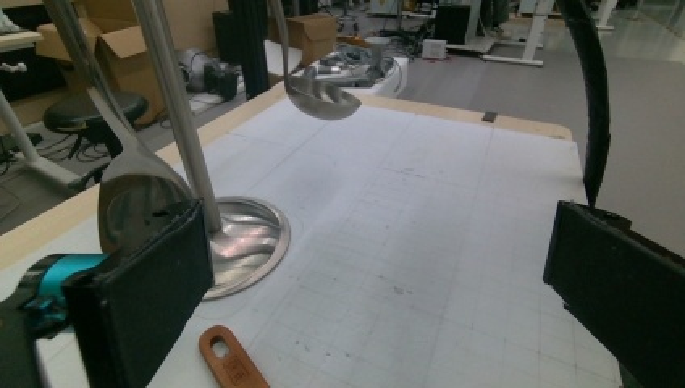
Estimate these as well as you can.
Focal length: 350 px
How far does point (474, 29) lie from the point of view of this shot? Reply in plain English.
Approximately 3.32 metres.
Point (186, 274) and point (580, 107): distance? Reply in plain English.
Around 2.69 metres.
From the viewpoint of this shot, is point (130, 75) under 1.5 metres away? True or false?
false
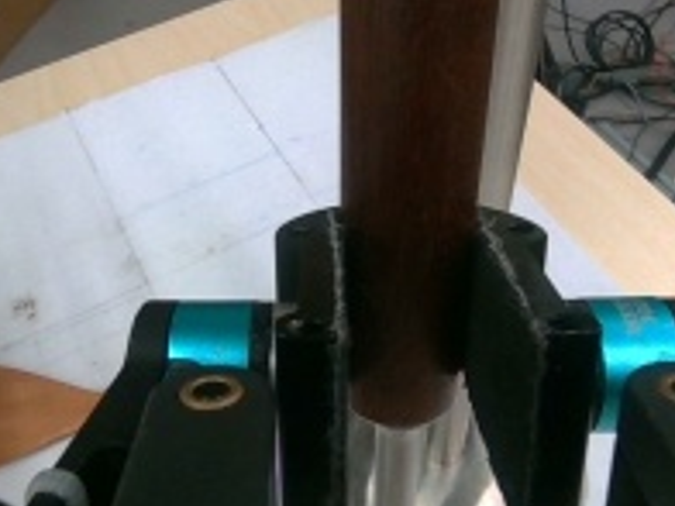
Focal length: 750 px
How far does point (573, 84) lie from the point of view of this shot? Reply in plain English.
Approximately 1.51 metres.
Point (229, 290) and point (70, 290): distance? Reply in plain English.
Around 0.11 metres.
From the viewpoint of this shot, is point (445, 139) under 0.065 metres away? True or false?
false
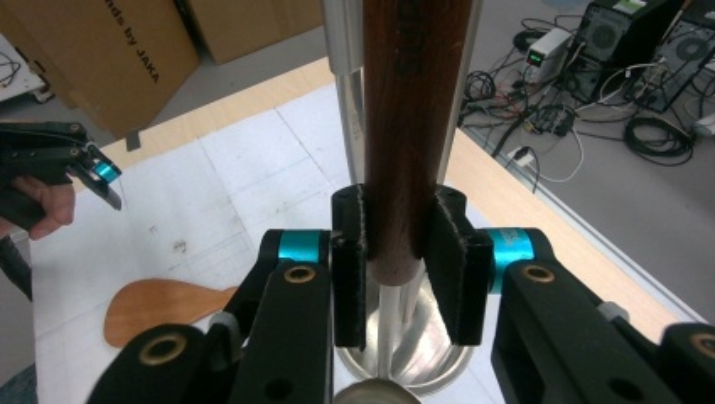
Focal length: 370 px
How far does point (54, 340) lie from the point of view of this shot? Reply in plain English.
Approximately 0.39 metres.
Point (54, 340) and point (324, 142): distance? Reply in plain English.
Around 0.39 metres.
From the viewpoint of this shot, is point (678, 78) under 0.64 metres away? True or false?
false
